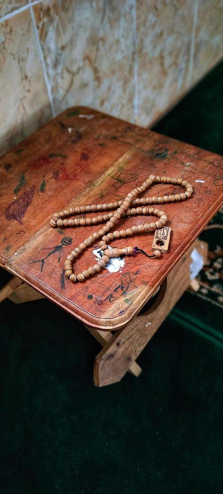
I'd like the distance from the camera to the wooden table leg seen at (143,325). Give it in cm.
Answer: Around 97.6 cm
